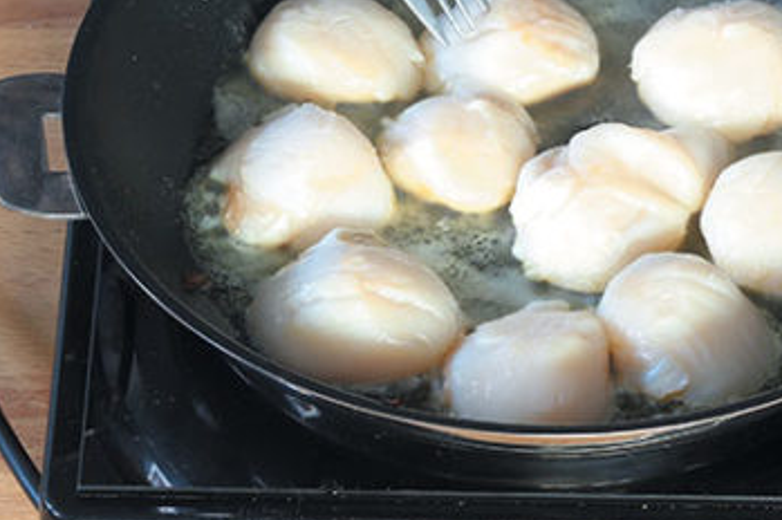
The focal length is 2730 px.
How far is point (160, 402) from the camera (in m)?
0.786
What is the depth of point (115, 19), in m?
0.825
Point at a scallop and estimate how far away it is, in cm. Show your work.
Pixel: (355, 312)
Opposite edges: (249, 308), (462, 321)
Size in the image = sqrt((462 - 249)^2 + (321 - 308)^2) = 213 px
Real size: about 6.1 cm
Depth = focal length * real size / size in the image = 2730 * 6.1 / 213 = 78.2 cm
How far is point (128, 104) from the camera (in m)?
0.835
